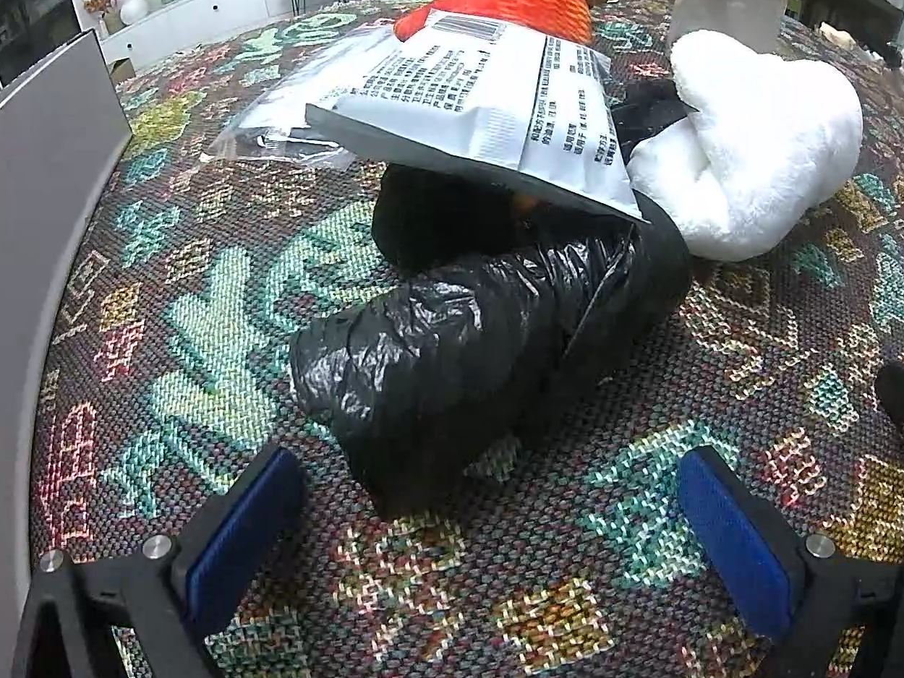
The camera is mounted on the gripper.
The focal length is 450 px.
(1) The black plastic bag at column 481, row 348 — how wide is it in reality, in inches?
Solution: 1.7 inches.
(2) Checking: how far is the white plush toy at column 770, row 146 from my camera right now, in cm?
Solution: 10.9 centimeters.
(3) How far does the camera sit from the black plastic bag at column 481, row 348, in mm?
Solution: 88 millimeters.
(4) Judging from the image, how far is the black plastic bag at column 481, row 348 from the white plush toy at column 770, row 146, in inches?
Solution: 4.2 inches.
